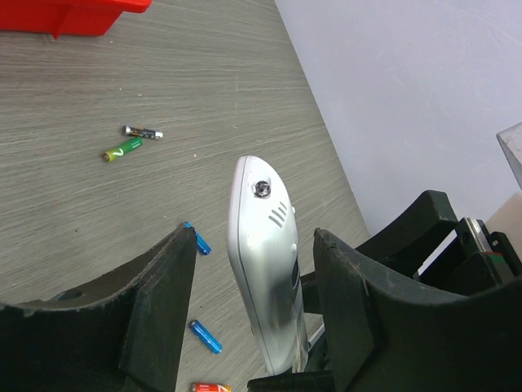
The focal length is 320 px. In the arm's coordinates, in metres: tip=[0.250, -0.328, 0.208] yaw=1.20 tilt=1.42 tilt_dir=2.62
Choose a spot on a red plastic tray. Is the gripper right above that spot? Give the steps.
Red plastic tray: at (55, 16)
Going straight down, the gripper lands at: (96, 293)
Gap right in the image ≈ -0.100 m
Gap up in the image ≈ 0.211 m
Image right, in the arm's axes = (cos(yaw), sin(yaw)) = (cos(1.20), sin(1.20)) = (0.362, 0.932)
Image up, in the arm's axes = (-sin(yaw), cos(yaw)) = (-0.932, 0.362)
Move = gap right · image right + gap up · image up = -0.100 · (0.362, 0.932) + 0.211 · (-0.932, 0.362) = (-0.233, -0.017) m
Goal = tip + move = (0.250, -0.328) + (-0.233, -0.017) = (0.017, -0.345) m
Distance to move = √((-0.233)² + (-0.017)²) = 0.234 m
Lined up (within 0.02 m)? 0.234 ≥ 0.02, so no
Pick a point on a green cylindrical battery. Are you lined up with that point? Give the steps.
Green cylindrical battery: at (129, 146)
Going straight down, the gripper lands at: (96, 293)
Gap right in the image ≈ -0.005 m, ignoring height (the point only appears right of the landing spot because of the viewpoint)
Gap up in the image ≈ 0.140 m
Image right, in the arm's axes = (cos(yaw), sin(yaw)) = (cos(1.20), sin(1.20)) = (0.362, 0.932)
Image up, in the arm's axes = (-sin(yaw), cos(yaw)) = (-0.932, 0.362)
Move = gap right · image right + gap up · image up = -0.005 · (0.362, 0.932) + 0.140 · (-0.932, 0.362) = (-0.132, 0.046) m
Goal = tip + move = (0.250, -0.328) + (-0.132, 0.046) = (0.118, -0.282) m
Distance to move = √((-0.132)² + 0.046²) = 0.140 m
Lined up (within 0.02 m)? 0.140 ≥ 0.02, so no
